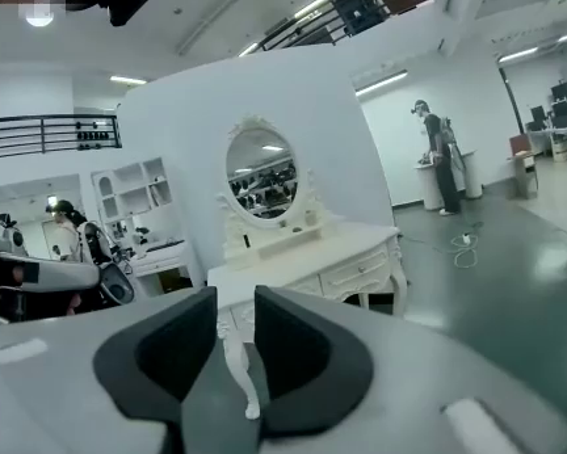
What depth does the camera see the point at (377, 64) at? 8.7ft
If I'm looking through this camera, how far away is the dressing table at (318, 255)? 3.3ft
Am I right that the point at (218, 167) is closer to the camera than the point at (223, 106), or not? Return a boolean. true
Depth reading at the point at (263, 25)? 12.5ft
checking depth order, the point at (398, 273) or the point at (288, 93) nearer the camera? the point at (398, 273)
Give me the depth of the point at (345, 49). 7.6ft
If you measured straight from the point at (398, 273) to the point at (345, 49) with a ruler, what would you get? 10.3ft
